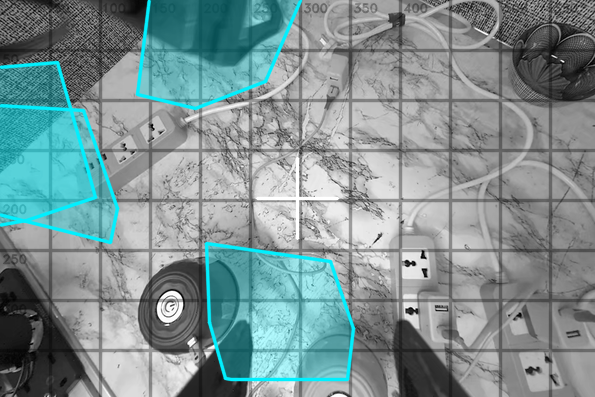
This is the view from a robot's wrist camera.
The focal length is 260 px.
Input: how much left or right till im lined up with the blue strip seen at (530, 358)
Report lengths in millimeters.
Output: 219 mm right.
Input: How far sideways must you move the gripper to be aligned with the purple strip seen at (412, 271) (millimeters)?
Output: 106 mm right.
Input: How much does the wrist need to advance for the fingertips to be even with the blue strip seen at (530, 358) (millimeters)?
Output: 111 mm.
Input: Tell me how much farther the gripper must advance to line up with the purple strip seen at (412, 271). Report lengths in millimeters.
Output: 176 mm.
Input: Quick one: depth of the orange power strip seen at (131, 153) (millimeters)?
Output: 395 mm.
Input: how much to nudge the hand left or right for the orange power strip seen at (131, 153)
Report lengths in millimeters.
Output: 296 mm left.
